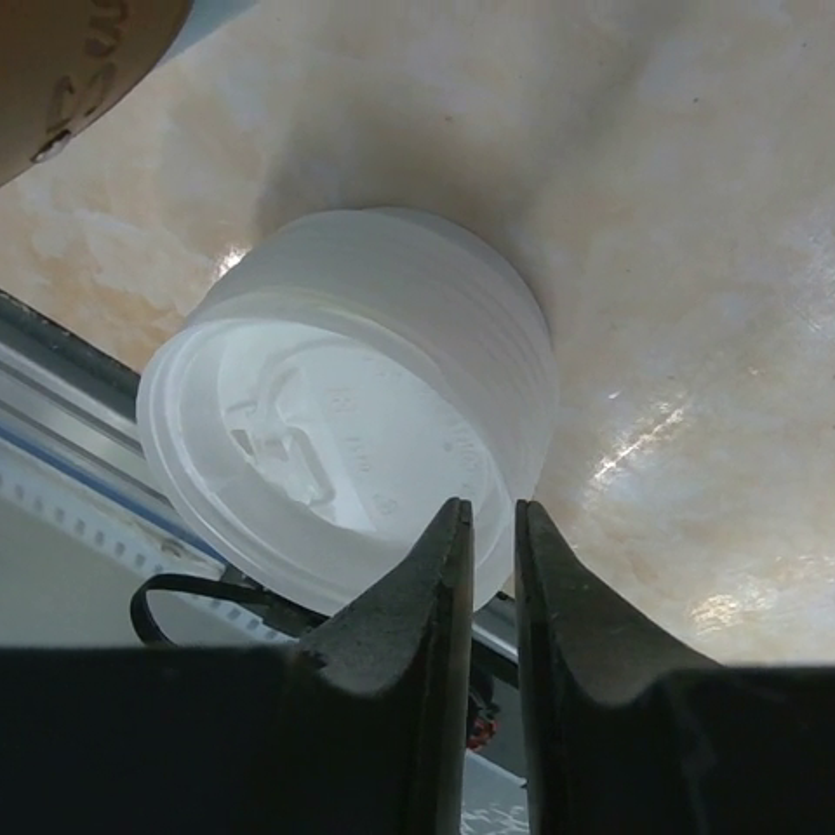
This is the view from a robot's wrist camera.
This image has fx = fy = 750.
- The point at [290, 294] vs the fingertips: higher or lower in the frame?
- Higher.
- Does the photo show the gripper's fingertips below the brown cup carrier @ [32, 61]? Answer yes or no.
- Yes.
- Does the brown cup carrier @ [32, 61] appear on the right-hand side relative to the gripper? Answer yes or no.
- No.
